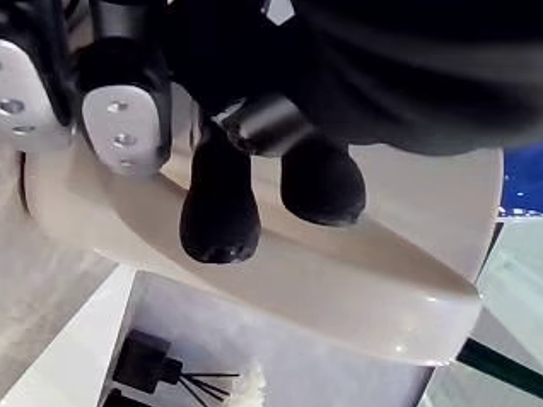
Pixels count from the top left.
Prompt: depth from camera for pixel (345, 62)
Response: 7.0 cm.

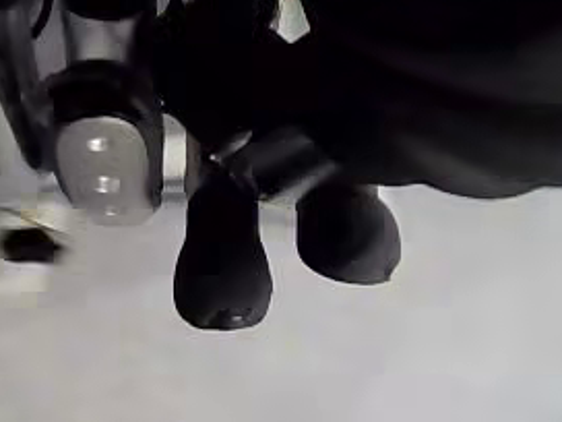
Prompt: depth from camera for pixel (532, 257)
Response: 67.7 cm.

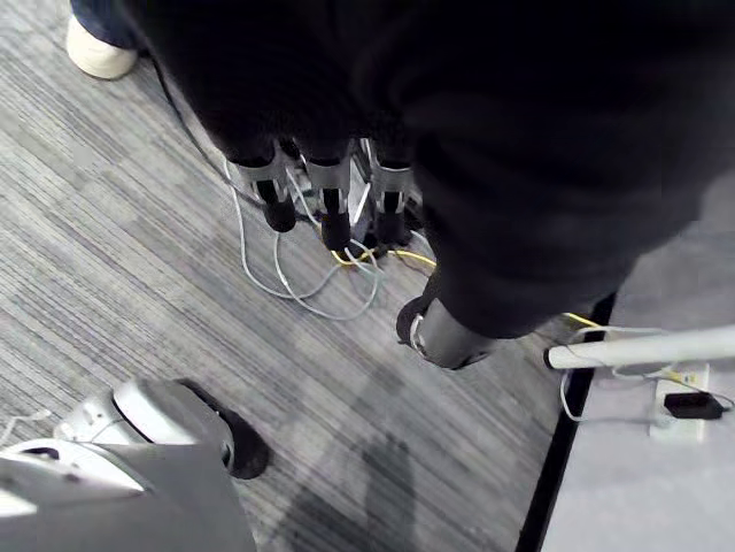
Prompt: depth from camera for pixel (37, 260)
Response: 50.1 cm.

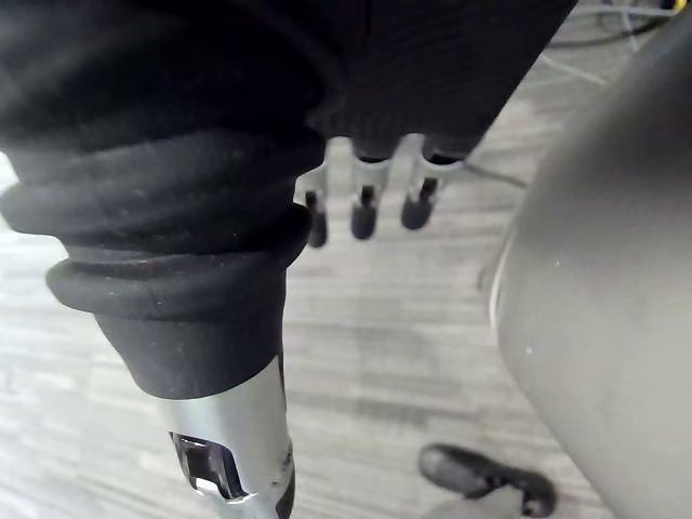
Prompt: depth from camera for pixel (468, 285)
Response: 57.2 cm.

